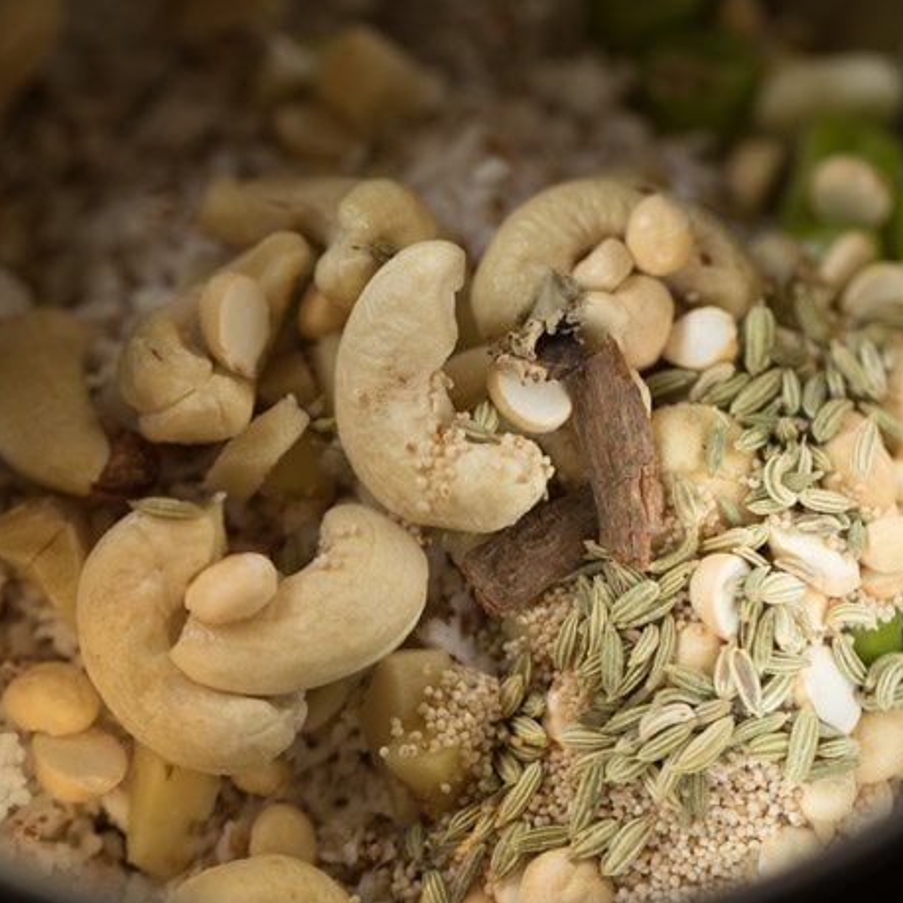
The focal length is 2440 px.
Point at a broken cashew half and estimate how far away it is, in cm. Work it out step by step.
Location: (420, 405)
Edge pixels: (379, 271), (468, 531)
Apparent size = sqrt((468 - 379)^2 + (531 - 271)^2) = 275 px
True size: about 2.3 cm
Depth = focal length * true size / apparent size = 2440 * 2.3 / 275 = 20.4 cm
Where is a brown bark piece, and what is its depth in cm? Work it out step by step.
Location: (618, 454)
Edge pixels: (598, 351), (641, 566)
Apparent size = sqrt((641 - 598)^2 + (566 - 351)^2) = 219 px
True size: about 1.8 cm
Depth = focal length * true size / apparent size = 2440 * 1.8 / 219 = 20.1 cm
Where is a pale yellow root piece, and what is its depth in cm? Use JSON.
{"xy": [166, 813], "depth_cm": 20.3}
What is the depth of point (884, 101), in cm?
26.6
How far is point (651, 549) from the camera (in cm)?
20.6
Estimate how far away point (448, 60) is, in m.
0.275
